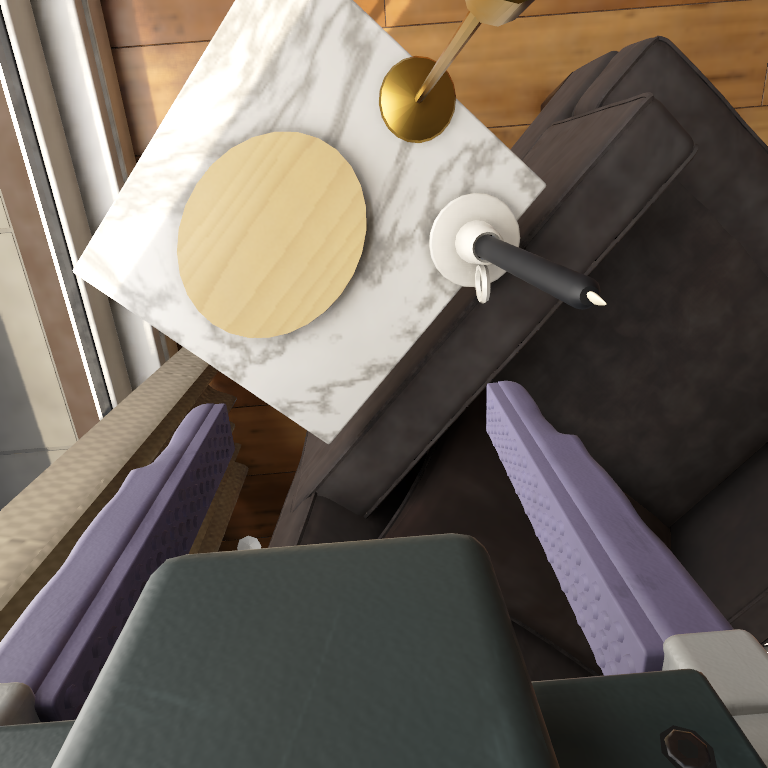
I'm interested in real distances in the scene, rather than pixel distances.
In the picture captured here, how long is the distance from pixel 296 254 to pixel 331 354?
0.367 feet

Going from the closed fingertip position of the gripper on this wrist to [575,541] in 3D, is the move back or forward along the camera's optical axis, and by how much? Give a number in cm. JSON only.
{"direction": "back", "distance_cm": 7.1}

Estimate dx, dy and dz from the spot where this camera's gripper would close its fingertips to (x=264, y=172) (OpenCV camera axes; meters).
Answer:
(-0.103, -0.207, 0.324)

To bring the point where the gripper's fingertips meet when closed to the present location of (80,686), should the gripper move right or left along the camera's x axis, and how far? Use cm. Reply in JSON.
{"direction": "left", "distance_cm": 3.7}

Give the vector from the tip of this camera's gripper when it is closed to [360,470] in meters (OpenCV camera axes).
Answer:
(-0.021, 0.097, 0.489)

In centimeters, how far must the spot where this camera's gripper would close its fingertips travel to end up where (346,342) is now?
40.3

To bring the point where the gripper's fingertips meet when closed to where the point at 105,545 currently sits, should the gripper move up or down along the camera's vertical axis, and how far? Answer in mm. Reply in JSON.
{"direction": "down", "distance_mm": 21}

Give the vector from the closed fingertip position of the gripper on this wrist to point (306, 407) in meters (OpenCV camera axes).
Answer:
(-0.079, 0.016, 0.422)

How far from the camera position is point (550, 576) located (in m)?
0.707

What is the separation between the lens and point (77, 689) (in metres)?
0.076

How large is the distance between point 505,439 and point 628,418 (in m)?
0.773

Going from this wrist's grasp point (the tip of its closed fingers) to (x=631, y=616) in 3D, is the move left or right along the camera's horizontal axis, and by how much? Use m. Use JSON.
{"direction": "right", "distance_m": 0.045}

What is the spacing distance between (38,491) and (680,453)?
904 millimetres

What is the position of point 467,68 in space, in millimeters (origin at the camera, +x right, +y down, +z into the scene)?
(162, -611, 1023)

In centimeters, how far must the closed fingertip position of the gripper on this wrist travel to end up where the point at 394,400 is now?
46.3

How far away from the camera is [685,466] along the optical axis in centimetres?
87.4

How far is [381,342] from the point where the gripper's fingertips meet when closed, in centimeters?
40.3

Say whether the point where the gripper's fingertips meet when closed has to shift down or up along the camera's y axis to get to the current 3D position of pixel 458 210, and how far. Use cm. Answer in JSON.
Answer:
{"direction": "up", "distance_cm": 17.9}

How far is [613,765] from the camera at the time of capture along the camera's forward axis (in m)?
0.050

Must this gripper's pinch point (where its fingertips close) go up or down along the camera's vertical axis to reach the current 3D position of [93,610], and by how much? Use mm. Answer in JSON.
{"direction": "down", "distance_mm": 27}
